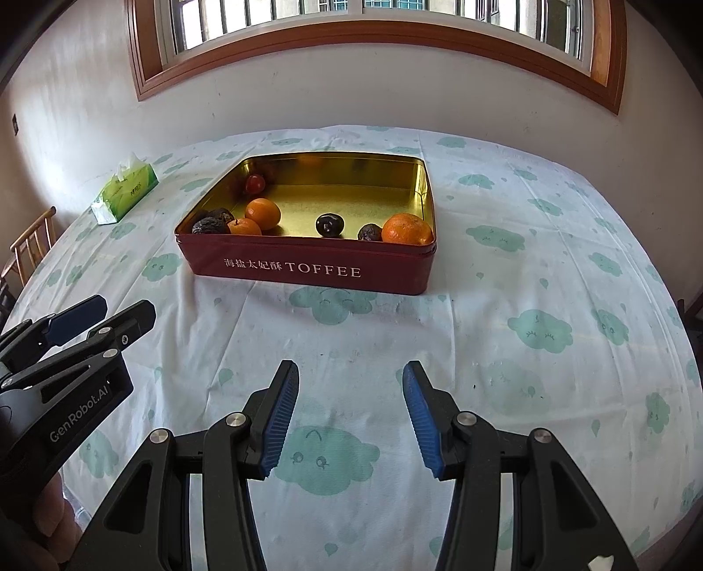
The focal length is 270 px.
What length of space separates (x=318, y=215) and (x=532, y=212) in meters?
0.30

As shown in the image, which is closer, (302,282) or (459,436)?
(459,436)

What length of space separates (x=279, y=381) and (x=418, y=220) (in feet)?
0.55

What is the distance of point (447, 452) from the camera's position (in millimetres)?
66

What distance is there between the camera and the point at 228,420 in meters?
0.07

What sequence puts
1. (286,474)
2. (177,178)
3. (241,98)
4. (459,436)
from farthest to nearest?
(241,98), (177,178), (286,474), (459,436)

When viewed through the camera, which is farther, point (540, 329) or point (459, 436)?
point (540, 329)

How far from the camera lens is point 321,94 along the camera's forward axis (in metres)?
0.56

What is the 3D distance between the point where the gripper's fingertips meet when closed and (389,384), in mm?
54

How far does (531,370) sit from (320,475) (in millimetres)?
167

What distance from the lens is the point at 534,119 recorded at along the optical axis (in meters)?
0.47

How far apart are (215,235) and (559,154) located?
848mm

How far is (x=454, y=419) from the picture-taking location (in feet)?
0.25

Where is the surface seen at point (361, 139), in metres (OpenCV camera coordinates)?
(0.021, -0.315, 0.468)

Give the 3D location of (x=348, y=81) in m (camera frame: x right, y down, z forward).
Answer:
(-0.005, -0.549, 0.524)

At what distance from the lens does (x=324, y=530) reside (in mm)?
113

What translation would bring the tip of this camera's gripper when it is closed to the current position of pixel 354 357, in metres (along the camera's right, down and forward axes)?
(0.002, 0.005, 0.058)

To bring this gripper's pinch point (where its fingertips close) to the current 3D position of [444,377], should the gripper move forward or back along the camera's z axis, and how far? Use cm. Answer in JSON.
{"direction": "forward", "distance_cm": 4.4}

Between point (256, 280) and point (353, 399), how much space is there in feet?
0.46

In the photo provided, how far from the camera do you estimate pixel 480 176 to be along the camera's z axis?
369mm

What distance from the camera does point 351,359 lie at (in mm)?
186

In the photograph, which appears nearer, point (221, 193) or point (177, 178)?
point (221, 193)

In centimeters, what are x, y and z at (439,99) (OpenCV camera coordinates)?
(22.1, -49.9, 51.6)

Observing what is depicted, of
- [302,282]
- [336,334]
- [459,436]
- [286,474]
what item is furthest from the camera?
[302,282]

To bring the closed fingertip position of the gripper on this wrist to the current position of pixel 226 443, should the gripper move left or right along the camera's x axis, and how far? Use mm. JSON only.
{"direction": "left", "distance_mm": 37}

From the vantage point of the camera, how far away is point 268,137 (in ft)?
1.68

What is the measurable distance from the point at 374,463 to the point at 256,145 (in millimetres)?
592
